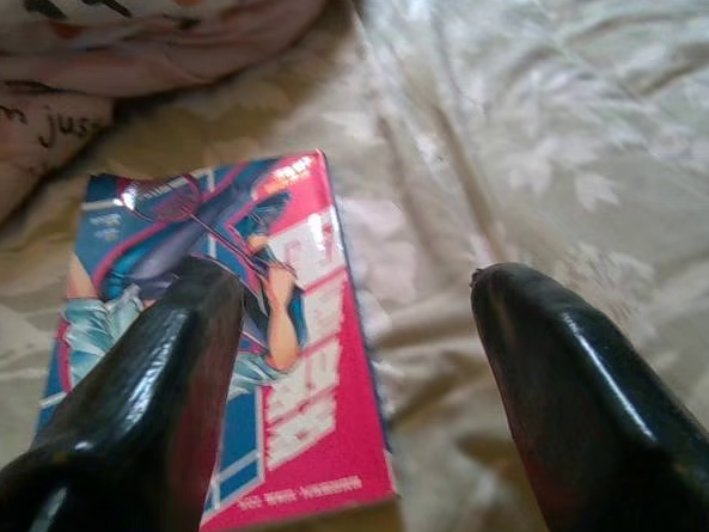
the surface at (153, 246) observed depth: 267 mm
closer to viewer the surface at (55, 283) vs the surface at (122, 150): the surface at (55, 283)
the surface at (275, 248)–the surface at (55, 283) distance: 125 mm
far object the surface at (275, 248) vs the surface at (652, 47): the surface at (652, 47)
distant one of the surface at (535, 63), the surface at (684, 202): the surface at (535, 63)
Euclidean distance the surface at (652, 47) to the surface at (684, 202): 166 mm
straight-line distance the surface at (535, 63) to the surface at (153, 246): 304 mm
